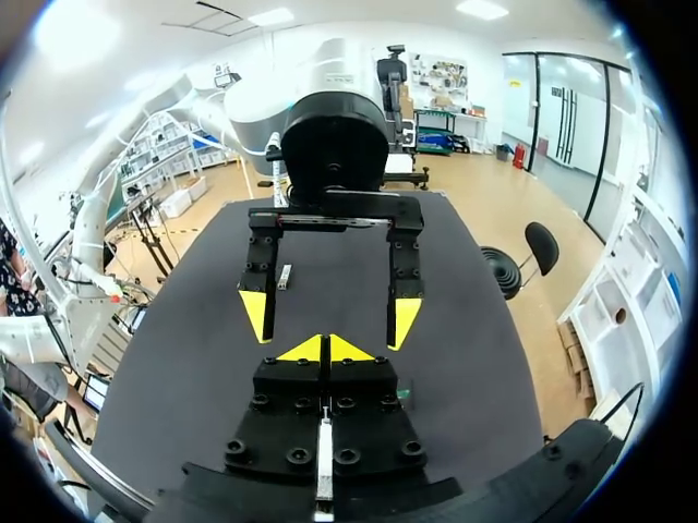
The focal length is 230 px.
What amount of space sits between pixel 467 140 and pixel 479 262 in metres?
3.976

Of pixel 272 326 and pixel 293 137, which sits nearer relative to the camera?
pixel 293 137

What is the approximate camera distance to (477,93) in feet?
8.965

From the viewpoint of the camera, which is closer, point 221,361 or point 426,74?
point 221,361

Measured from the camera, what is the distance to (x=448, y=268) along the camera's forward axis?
37.7 centimetres

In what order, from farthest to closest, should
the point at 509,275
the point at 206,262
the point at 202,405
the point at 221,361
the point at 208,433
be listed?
the point at 509,275 → the point at 206,262 → the point at 221,361 → the point at 202,405 → the point at 208,433

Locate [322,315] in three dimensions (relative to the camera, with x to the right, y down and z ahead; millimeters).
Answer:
(-18, 91, 334)

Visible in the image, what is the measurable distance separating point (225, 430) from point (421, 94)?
4260 mm

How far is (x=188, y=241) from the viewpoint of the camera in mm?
2007

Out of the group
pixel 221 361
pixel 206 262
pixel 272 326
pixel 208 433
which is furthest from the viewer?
pixel 206 262

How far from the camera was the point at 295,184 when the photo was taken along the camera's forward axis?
0.536 ft

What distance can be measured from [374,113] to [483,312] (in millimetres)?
325

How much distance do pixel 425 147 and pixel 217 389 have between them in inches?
147.46

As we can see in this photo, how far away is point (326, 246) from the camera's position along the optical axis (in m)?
0.456

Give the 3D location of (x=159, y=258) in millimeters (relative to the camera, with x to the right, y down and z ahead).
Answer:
(-1652, 44, 1720)

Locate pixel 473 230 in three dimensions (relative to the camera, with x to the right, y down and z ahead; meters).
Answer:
(1.147, -0.196, 1.648)

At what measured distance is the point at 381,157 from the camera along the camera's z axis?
0.135m

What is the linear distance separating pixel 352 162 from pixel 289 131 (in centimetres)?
4.5

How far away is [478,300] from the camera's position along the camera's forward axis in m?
0.316

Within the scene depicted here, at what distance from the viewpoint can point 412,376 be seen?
245 mm

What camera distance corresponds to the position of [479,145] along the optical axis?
10.672 feet

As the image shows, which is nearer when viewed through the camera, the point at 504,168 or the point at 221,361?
the point at 221,361

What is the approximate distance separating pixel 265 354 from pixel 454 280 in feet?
1.056
